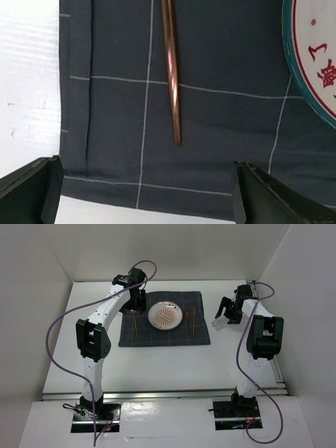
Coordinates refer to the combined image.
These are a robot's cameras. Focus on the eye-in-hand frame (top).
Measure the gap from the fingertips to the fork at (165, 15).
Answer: 13.4 centimeters
